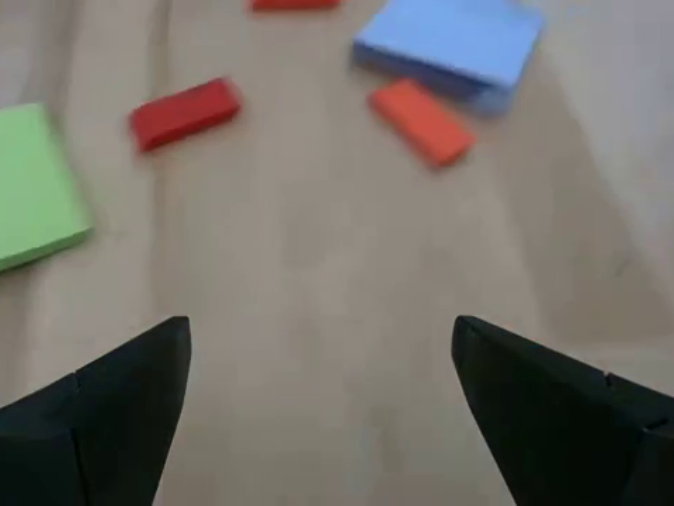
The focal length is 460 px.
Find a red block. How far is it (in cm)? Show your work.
Pixel: (187, 113)
Opposite edges: (130, 133), (234, 94)
Apparent size = √((234 − 130)² + (133 − 94)²) = 111 px
Real size ≈ 4.9 cm
Depth = focal length × real size ÷ apparent size = 460 × 4.9 ÷ 111 = 20.3 cm
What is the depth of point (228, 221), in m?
0.183
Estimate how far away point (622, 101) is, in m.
0.211
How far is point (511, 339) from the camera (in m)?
0.090
